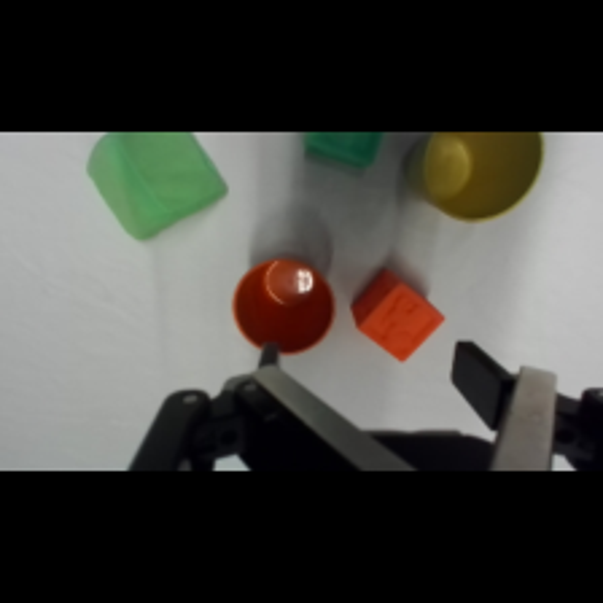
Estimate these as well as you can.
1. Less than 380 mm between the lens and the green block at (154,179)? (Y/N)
Y.
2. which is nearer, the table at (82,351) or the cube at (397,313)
The cube.
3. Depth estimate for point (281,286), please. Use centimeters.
33.0 cm.
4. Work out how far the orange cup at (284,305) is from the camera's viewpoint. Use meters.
0.335 m.
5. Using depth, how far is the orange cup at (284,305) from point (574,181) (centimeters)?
29.1 cm.
